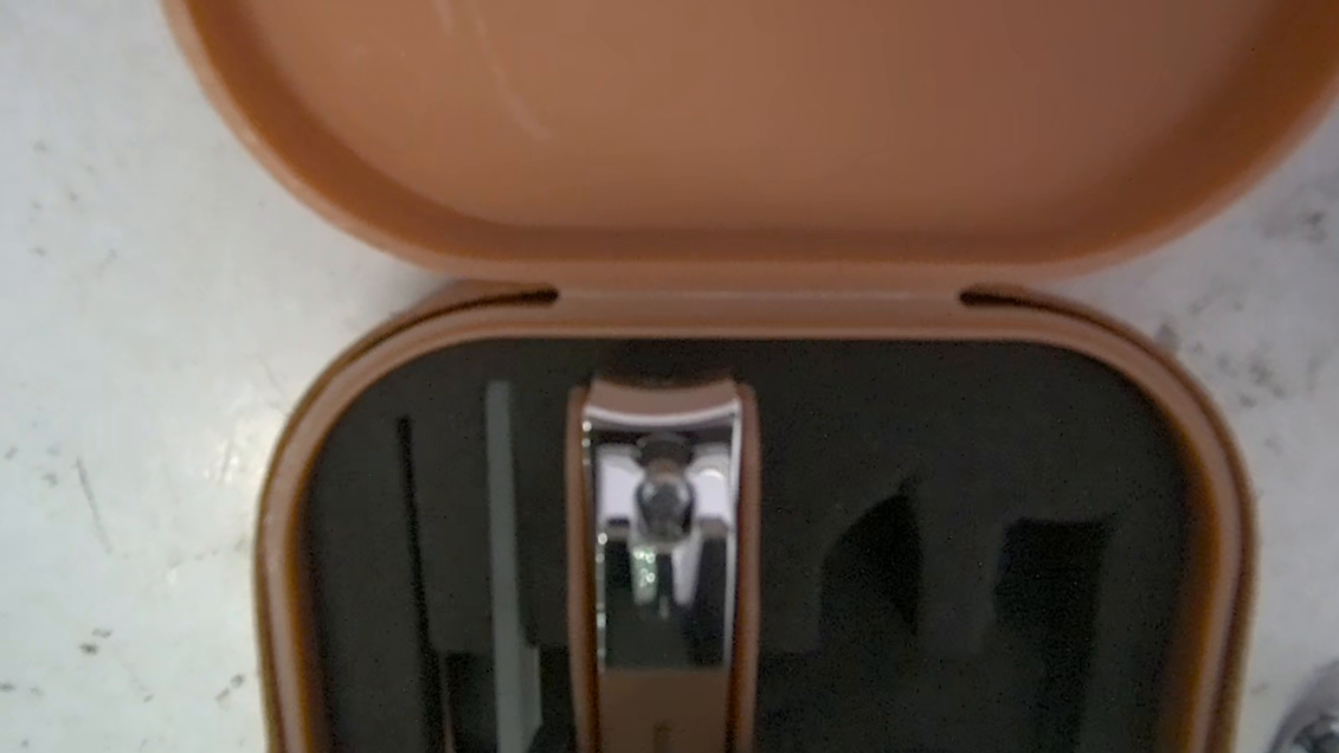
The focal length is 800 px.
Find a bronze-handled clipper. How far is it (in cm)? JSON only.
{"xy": [660, 442], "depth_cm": 7.8}
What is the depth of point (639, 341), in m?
0.09
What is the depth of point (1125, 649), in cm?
9.3
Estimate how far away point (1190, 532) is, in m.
0.09
